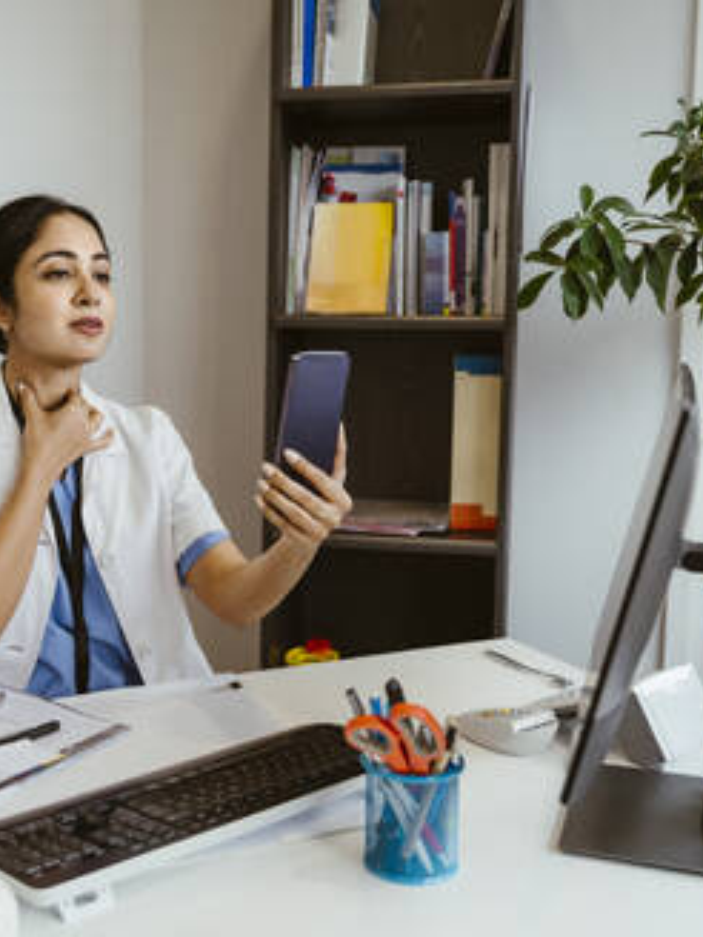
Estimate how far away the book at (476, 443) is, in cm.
224.6
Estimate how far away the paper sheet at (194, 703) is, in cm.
128.1
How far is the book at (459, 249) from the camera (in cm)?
224.8
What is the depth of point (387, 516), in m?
2.31
